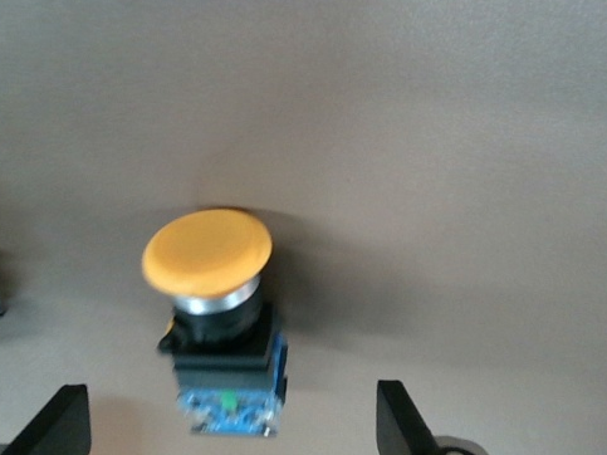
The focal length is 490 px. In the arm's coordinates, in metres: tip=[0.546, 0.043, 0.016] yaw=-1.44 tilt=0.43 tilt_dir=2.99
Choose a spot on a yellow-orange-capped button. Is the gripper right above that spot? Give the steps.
Yellow-orange-capped button: pixel (213, 304)
Where the gripper would land: (236, 393)
Gap right in the image ≈ -0.005 m
Gap up in the image ≈ 0.039 m
Image right, in the arm's axes = (cos(yaw), sin(yaw)) = (cos(-1.44), sin(-1.44)) = (0.130, -0.991)
Image up, in the arm's axes = (-sin(yaw), cos(yaw)) = (0.991, 0.130)
Move = gap right * image right + gap up * image up = -0.005 * (0.130, -0.991) + 0.039 * (0.991, 0.130) = (0.038, 0.010) m
Target = tip + move = (0.546, 0.043) + (0.038, 0.010) = (0.584, 0.053) m
Length of the move = sqrt(0.038^2 + 0.010^2) = 0.039 m
Lined up (within 0.02 m)? 0.039 >= 0.02, so no
